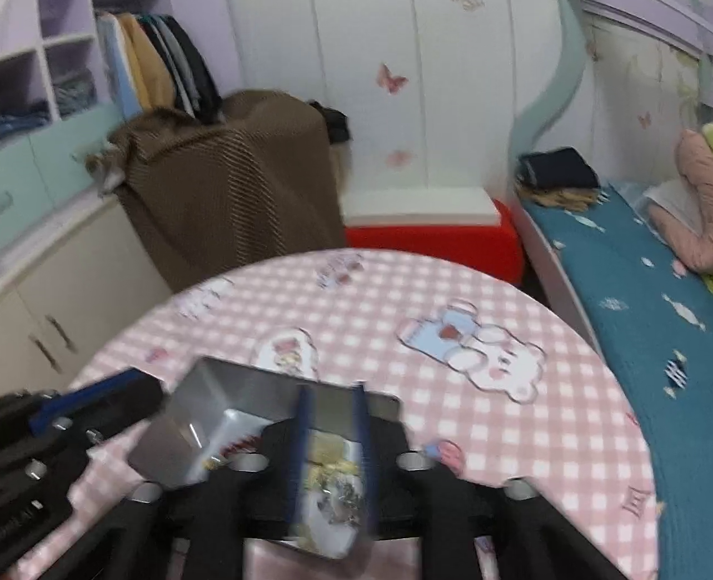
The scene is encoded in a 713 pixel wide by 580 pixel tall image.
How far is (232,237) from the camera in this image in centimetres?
83.2

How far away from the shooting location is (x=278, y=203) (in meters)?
0.824

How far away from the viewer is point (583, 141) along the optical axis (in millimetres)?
1200

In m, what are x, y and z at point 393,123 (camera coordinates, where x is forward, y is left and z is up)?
(1.351, -0.169, 0.716)

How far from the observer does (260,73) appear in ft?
4.101

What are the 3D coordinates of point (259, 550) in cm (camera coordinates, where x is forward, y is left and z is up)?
(16.4, 5.8, -16.3)

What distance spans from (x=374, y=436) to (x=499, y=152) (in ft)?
5.096

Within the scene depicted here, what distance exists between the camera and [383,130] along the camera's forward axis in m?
1.379

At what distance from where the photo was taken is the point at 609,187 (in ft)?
4.202

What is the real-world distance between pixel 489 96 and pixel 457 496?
1531 mm

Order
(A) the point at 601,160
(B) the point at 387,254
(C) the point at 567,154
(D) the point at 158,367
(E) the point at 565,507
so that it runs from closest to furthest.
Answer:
(E) the point at 565,507, (D) the point at 158,367, (B) the point at 387,254, (C) the point at 567,154, (A) the point at 601,160

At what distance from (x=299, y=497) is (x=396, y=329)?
0.847 feet

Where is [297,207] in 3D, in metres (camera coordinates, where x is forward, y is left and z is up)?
(0.943, 0.163, 0.234)

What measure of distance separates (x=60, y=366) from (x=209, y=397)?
71.9 cm

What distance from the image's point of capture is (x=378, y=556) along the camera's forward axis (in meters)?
0.159

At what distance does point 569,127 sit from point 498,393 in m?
1.489

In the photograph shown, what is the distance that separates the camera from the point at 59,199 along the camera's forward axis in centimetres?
66.8

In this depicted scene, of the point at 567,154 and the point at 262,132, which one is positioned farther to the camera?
the point at 567,154

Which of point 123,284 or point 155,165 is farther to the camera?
point 123,284

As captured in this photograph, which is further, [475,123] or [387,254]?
[475,123]

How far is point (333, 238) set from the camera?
120.3 cm

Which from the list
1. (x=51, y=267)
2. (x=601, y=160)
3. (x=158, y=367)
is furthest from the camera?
(x=601, y=160)

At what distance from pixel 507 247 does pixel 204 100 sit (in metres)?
1.326
